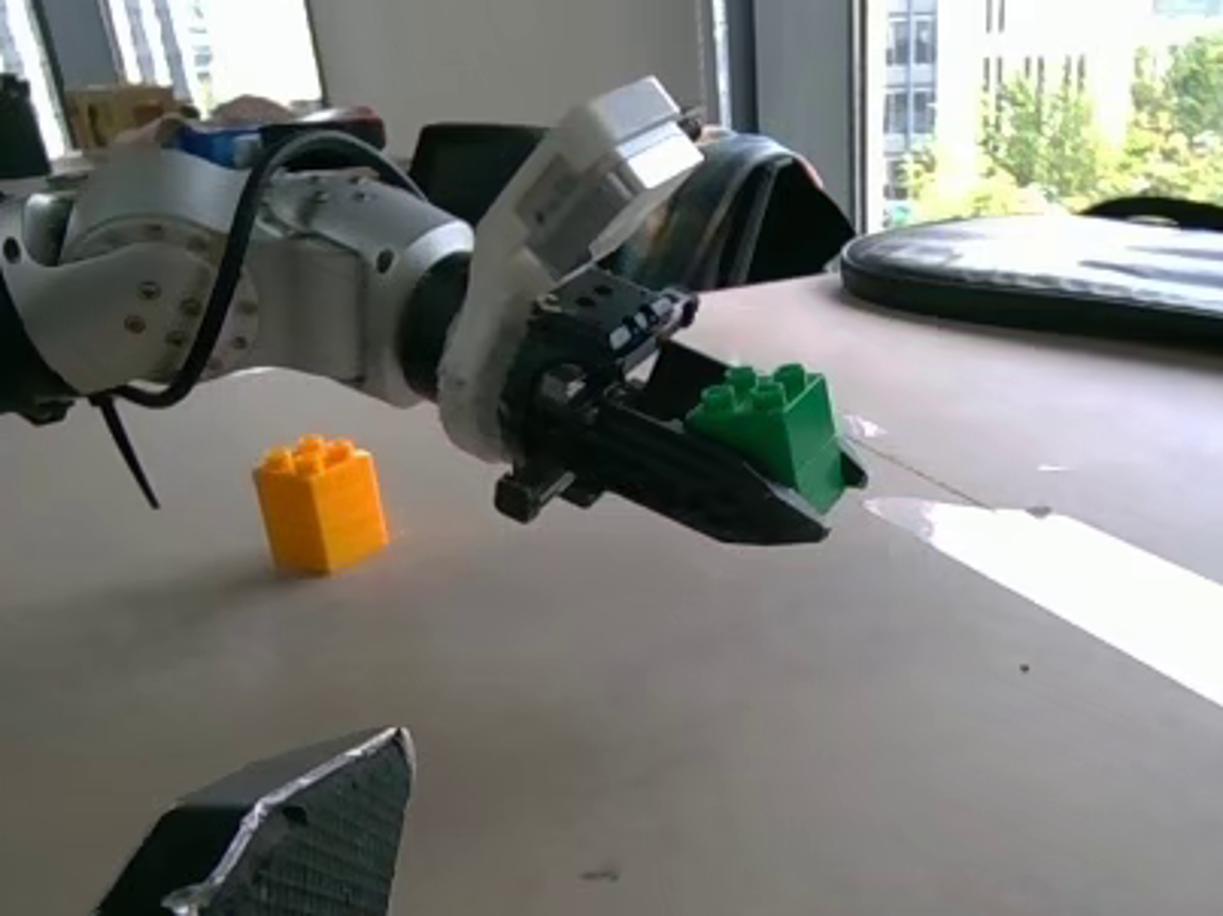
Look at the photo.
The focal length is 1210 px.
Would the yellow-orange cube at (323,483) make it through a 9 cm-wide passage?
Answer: yes
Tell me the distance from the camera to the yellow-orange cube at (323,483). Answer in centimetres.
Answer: 42.4 cm
